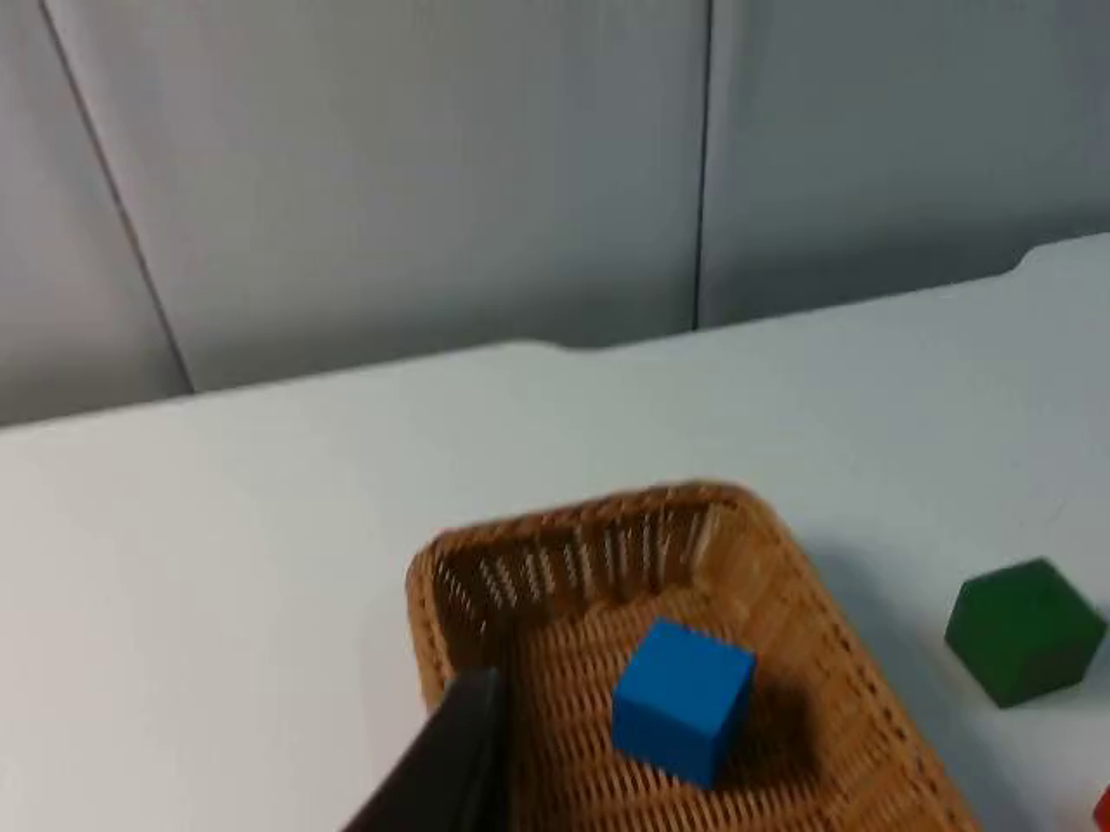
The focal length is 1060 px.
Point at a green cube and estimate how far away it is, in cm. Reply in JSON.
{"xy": [1024, 631], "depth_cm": 51.9}
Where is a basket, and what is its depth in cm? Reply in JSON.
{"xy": [548, 597], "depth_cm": 58.3}
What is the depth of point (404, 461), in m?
0.70
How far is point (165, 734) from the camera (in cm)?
55.0
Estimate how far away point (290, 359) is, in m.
0.82
